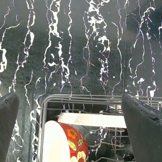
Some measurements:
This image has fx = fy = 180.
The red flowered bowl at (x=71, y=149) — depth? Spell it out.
two hundred ninety-seven millimetres
